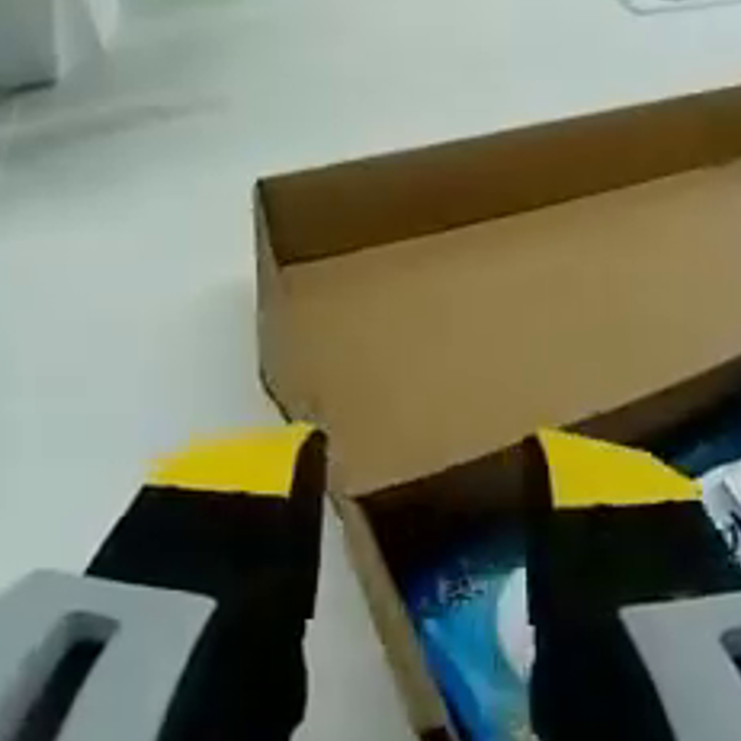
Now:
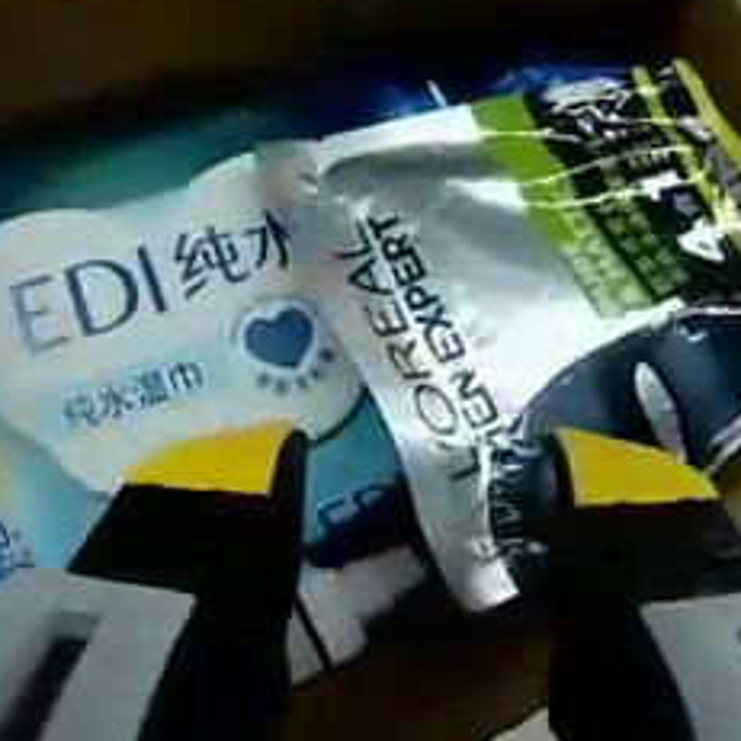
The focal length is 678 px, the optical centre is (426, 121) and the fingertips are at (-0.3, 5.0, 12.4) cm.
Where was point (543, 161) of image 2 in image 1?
out of view
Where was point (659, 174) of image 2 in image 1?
out of view
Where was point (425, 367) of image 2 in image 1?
out of view
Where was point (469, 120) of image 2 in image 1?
out of view
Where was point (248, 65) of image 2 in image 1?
[712, 412]
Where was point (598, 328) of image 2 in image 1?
out of view
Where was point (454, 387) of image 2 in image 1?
out of view
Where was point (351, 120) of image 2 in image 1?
out of view
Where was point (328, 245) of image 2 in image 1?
out of view
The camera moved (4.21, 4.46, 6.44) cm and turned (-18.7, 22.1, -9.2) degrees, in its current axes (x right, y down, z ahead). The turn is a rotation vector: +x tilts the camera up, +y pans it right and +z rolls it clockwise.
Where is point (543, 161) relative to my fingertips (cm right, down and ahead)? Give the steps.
Match in image 1: out of view, so can't triangulate
Depth ≈ 18.6 cm
Right of the camera = (x - centre x) × depth / focal length = (543 - 426) × 18.6 / 678 = 3.2 cm
Down from the camera = (y - centre y) × depth / focal length = (161 - 121) × 18.6 / 678 = 1.1 cm
From the fingertips = (right, down, depth) - fingertips = (3.2, 1.1, 18.6) - (-0.3, 5.0, 12.4) = (3.5, -3.9, 6.2) cm
Between the fingers? no
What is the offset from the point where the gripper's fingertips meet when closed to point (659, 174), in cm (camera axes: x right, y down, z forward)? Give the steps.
Match in image 1: out of view, so can't triangulate
Depth ≈ 19.7 cm
Right of the camera ≈ 7.1 cm
Down from the camera ≈ 1.6 cm
From the fingertips = (right, down, depth) - fingertips = (7.1, 1.6, 19.7) - (-0.3, 5.0, 12.4) = (7.4, -3.4, 7.3) cm
Between the fingers? no
